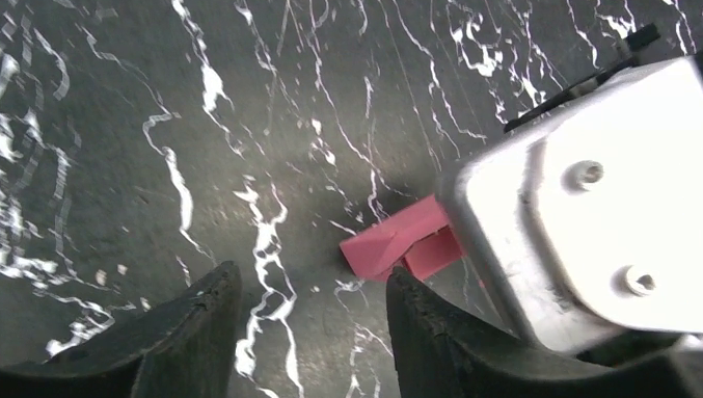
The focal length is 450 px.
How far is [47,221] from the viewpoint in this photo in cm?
23.3

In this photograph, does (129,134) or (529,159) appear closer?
(529,159)

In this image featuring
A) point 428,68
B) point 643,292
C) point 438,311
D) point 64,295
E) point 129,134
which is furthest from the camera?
point 428,68

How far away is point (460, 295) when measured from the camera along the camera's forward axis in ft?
0.97

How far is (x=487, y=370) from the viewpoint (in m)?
0.06

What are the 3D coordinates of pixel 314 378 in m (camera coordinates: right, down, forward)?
(-0.022, 0.107, 0.262)

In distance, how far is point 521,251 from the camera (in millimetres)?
83

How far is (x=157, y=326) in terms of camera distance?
8.6 centimetres

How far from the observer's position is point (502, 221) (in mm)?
83

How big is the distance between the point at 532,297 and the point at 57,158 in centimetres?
25.5

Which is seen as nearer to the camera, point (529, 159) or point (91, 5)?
point (529, 159)

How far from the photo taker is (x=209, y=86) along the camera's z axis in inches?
10.62

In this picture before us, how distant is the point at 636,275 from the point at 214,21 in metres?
0.27

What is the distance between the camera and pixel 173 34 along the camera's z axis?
268 millimetres

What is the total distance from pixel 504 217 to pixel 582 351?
2.8 centimetres

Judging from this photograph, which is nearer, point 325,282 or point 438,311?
point 438,311

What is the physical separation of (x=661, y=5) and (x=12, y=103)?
47.3cm

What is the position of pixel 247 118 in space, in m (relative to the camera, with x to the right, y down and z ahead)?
(-0.064, -0.049, 0.274)

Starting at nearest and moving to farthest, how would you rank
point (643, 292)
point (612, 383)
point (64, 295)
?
point (612, 383), point (643, 292), point (64, 295)

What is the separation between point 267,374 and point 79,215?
14.0 cm

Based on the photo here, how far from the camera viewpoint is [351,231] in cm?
28.2

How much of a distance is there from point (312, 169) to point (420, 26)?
0.13 metres

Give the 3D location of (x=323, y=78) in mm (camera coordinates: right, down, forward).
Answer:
(-18, -77, 292)
